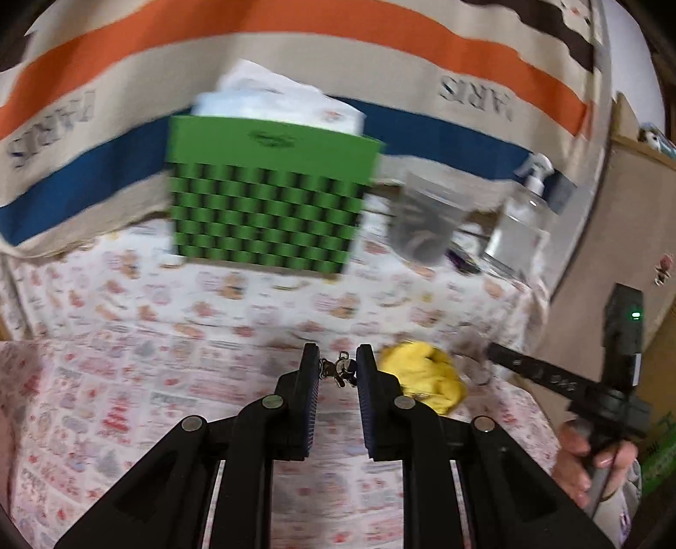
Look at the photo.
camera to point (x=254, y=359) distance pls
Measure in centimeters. 31.2 cm.
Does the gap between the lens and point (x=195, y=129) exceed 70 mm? Yes.
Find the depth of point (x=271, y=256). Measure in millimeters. 241 mm.
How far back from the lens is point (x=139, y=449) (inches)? 6.3 in.
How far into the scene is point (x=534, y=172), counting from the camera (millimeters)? 306 mm.
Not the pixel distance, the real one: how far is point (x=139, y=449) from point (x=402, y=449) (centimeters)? 26.5 cm.
